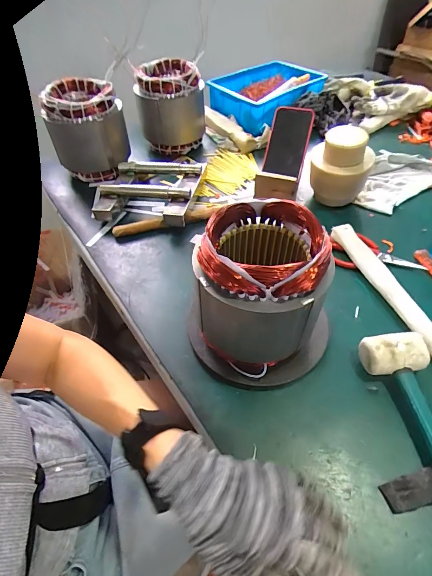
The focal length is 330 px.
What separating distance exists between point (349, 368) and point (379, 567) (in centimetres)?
20.0

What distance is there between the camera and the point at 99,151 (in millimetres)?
662

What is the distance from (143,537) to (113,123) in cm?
70.8

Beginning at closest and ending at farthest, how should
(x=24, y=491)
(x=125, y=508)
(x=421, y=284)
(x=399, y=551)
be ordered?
1. (x=24, y=491)
2. (x=399, y=551)
3. (x=125, y=508)
4. (x=421, y=284)

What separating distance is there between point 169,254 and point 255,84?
0.608 metres

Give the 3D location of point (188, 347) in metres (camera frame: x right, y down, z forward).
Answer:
(-0.038, 0.083, 0.458)

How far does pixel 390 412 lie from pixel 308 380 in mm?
100

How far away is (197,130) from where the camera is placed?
0.768 m

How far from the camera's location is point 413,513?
0.329 meters

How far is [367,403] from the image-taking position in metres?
0.410

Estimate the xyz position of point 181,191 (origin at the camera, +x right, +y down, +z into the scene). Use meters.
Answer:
(-0.062, -0.174, 0.596)

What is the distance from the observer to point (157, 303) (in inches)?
19.96

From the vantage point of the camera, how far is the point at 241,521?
254 millimetres

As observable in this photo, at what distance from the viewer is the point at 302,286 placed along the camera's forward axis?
12.86 inches

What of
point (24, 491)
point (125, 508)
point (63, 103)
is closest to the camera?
point (24, 491)

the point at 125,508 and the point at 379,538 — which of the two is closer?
the point at 379,538

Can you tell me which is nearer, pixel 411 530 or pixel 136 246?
pixel 411 530

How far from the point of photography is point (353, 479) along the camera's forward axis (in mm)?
356

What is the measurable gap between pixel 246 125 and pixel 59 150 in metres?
0.445

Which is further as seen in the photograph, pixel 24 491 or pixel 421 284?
pixel 421 284

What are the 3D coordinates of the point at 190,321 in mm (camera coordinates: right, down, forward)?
(-36, 48, 469)

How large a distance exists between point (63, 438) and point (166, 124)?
2.058 feet

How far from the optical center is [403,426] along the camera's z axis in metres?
0.388
